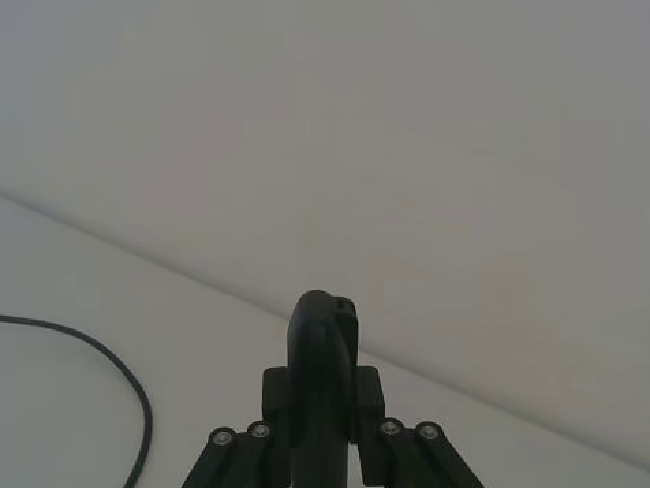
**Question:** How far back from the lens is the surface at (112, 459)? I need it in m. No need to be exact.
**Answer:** ~0.30 metres

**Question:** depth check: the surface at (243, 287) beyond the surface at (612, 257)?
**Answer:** yes

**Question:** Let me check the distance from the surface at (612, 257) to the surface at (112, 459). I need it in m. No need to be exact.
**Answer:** ~0.30 metres

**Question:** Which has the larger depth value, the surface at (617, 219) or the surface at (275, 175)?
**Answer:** the surface at (275, 175)

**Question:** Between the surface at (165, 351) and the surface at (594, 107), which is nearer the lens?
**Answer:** the surface at (594, 107)

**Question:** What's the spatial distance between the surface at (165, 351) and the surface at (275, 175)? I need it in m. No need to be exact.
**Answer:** ~0.15 metres

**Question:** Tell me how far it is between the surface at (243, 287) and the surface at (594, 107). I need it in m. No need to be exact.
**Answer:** ~0.30 metres

